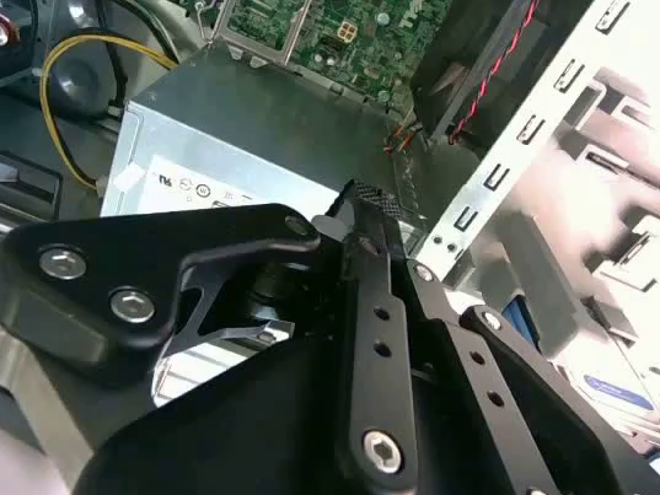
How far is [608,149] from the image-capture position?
0.348m

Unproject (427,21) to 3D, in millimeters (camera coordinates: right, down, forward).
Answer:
(61, -142, 302)

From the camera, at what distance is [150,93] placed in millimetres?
210

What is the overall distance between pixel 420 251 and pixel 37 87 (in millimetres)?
290

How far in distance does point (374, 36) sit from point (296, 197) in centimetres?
14.9

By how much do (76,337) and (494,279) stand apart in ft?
1.273

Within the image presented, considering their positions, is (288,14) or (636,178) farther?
(636,178)

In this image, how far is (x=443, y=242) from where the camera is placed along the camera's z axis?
0.697ft

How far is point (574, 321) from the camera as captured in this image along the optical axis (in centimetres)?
27.7

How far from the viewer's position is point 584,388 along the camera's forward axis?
31.9 cm

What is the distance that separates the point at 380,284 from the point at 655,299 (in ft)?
1.429

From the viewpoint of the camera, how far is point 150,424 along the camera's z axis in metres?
0.064

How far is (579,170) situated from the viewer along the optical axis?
365 mm

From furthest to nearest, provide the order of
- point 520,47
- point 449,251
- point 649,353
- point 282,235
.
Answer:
point 649,353, point 449,251, point 520,47, point 282,235

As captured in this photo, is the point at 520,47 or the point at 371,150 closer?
the point at 520,47

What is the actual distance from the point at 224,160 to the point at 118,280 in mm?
140

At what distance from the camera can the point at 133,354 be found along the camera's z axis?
0.070 meters

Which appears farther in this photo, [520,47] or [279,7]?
[279,7]

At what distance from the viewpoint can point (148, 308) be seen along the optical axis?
7.5 centimetres

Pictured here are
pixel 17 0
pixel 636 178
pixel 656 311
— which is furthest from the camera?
pixel 656 311

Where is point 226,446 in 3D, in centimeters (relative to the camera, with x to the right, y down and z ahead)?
(-1.4, 2.7, 6.6)

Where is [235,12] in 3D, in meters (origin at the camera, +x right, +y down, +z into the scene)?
(-0.060, -0.149, 0.304)

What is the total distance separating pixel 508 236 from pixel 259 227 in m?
0.323
